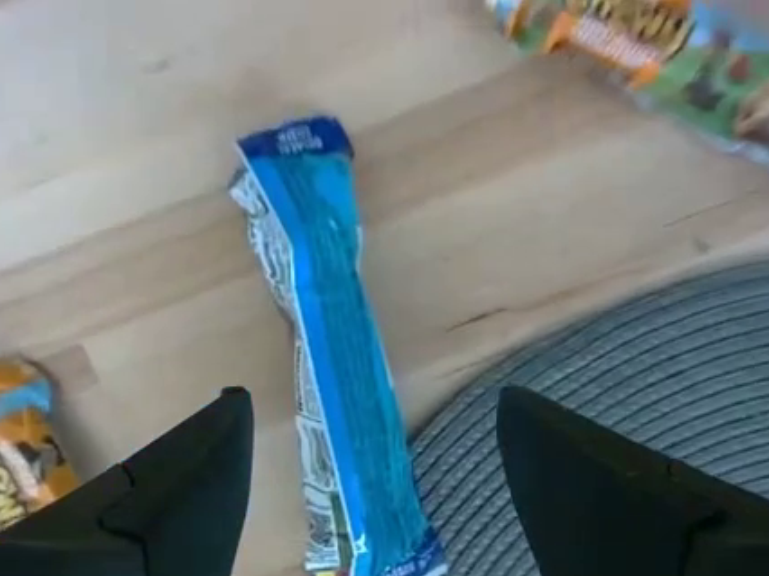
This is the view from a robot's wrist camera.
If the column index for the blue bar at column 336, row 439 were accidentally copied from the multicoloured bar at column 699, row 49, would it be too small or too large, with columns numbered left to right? Too large.
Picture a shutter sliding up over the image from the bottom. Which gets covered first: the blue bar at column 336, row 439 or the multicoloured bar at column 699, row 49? The blue bar.
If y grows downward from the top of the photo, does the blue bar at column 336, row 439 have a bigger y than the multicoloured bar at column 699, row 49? Yes.
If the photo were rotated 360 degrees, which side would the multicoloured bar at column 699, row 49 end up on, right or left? Right.
